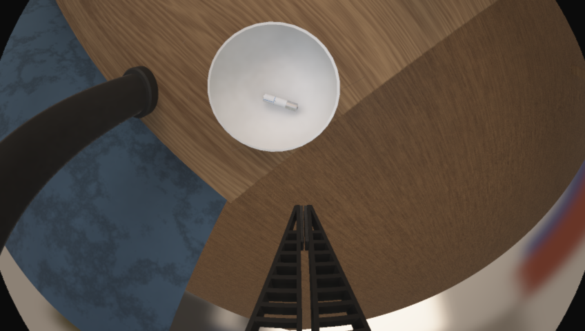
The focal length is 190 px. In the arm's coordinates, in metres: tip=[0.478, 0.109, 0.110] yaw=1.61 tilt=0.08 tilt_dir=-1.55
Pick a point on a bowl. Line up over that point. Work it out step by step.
Bowl: pixel (276, 74)
Spot straight below the gripper: (308, 128)
Error right in the image ~ -0.040 m
Error up in the image ~ 0.066 m
Image right, in the arm's axes = (cos(yaw), sin(yaw)) = (cos(1.61), sin(1.61)) = (-0.039, 0.999)
Image up, in the arm's axes = (-sin(yaw), cos(yaw)) = (-0.999, -0.039)
Move = error right * image right + error up * image up = -0.040 * (-0.039, 0.999) + 0.066 * (-0.999, -0.039) = (-0.064, -0.043) m
Goal = tip + move = (0.478, 0.109) + (-0.064, -0.043) = (0.414, 0.066) m
Length of the move = sqrt((-0.064)**2 + (-0.043)**2) = 0.077 m
Lined up to begin with (within 0.02 m)? 0.077 >= 0.02, so no
